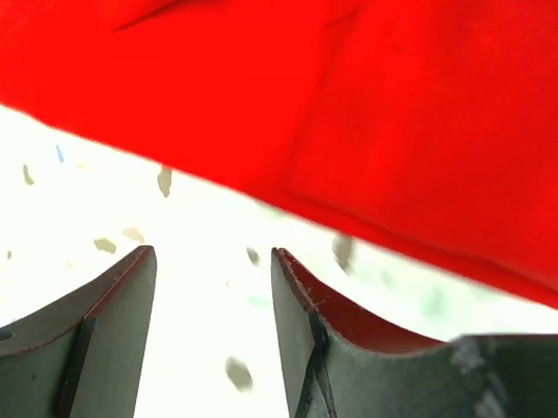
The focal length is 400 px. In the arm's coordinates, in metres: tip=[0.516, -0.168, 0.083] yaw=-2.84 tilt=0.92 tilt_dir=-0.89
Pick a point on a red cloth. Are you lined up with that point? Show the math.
Red cloth: pixel (362, 83)
Where the gripper would land if lowered straight down: (275, 235)
Offset right in the image ≈ 0.045 m
Offset up in the image ≈ 0.073 m
Image right, in the arm's axes = (cos(yaw), sin(yaw)) = (cos(-2.84), sin(-2.84)) = (-0.955, -0.297)
Image up, in the arm's axes = (-sin(yaw), cos(yaw)) = (0.297, -0.955)
Move = offset right × image right + offset up × image up = 0.045 × (-0.955, -0.297) + 0.073 × (0.297, -0.955) = (-0.021, -0.083) m
Goal = tip + move = (0.516, -0.168) + (-0.021, -0.083) = (0.495, -0.251) m
Distance to move = √((-0.021)² + (-0.083)²) = 0.086 m
Lined up (within 0.02 m)? 0.086 ≥ 0.02, so no
